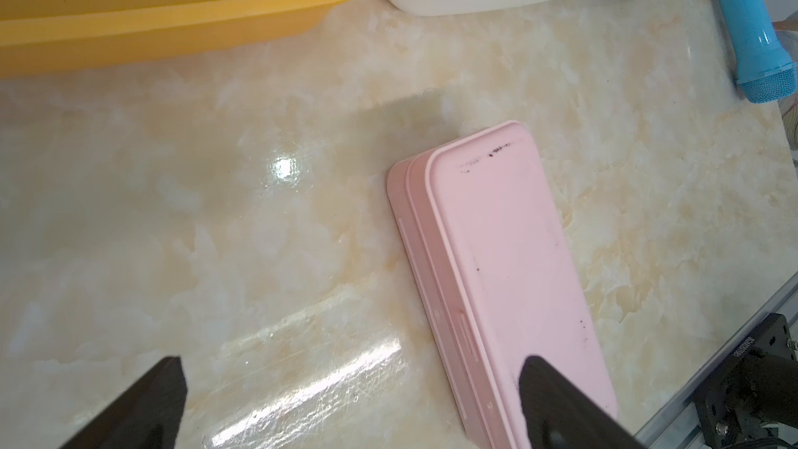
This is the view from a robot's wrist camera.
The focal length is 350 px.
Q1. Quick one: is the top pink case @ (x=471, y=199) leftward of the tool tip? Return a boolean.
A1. false

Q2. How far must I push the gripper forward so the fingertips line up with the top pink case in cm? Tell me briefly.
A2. Roughly 11.0 cm.

